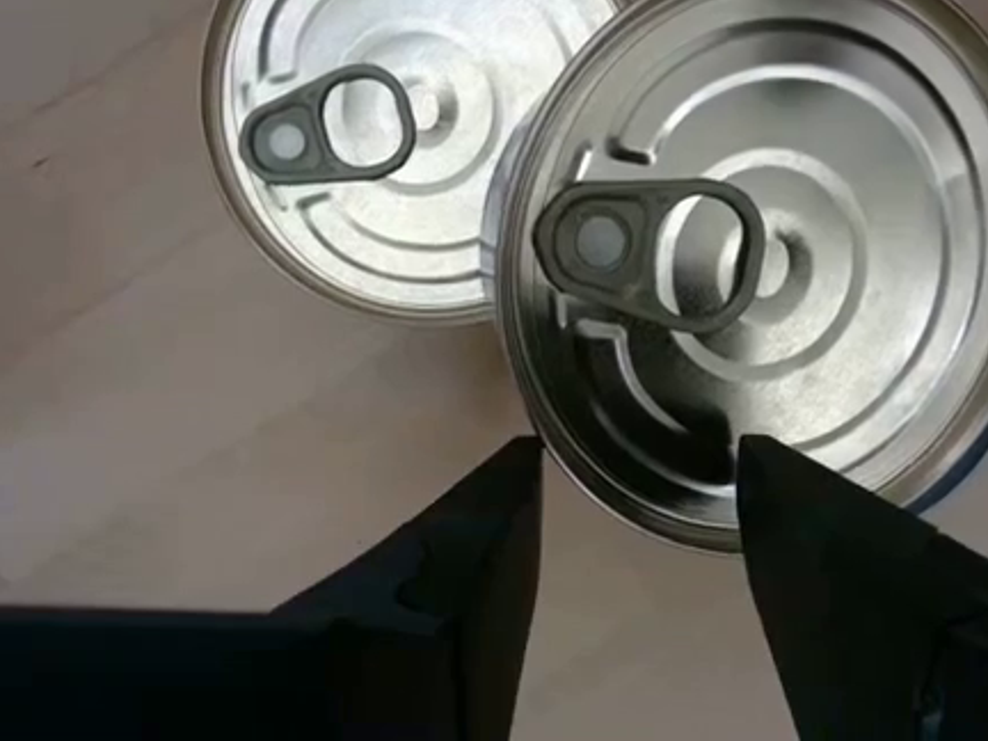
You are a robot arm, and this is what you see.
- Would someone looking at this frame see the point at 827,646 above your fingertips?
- No
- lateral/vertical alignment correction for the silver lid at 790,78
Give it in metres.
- Right 0.022 meters and up 0.054 meters
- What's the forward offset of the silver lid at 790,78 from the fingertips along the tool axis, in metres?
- Around 0.008 meters
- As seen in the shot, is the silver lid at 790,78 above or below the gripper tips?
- Above
